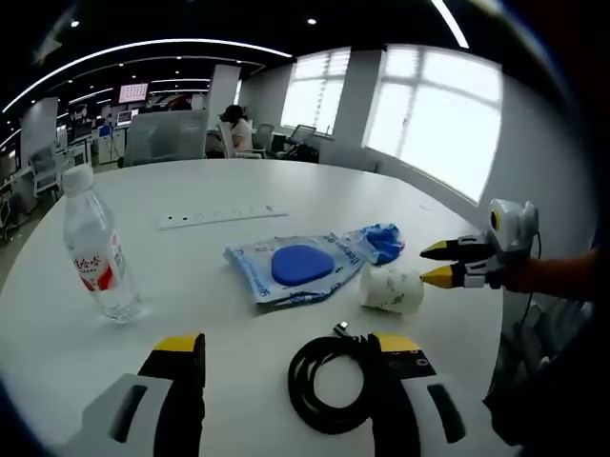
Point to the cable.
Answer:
[334, 380]

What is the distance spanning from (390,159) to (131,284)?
2.77 meters

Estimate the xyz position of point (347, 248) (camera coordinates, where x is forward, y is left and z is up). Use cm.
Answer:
(36.8, -9.1, -1.1)

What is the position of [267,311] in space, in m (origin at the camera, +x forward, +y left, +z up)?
(0.239, 0.038, -0.086)

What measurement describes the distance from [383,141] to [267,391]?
289.7 cm

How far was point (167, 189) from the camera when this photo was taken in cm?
48.0

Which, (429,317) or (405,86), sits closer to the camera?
(429,317)

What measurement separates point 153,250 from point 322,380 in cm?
31.7

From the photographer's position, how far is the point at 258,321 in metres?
0.23

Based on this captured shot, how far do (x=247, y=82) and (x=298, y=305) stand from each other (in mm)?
6725

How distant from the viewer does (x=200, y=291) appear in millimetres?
241

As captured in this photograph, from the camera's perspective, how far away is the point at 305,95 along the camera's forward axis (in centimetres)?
325.9

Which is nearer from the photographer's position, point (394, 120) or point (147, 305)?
point (147, 305)

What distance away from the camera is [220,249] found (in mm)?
317

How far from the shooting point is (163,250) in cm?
28.5

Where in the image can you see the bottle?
(95, 243)

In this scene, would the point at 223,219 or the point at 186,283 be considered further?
the point at 223,219

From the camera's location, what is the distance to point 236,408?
0.14m

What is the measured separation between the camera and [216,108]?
4187 millimetres
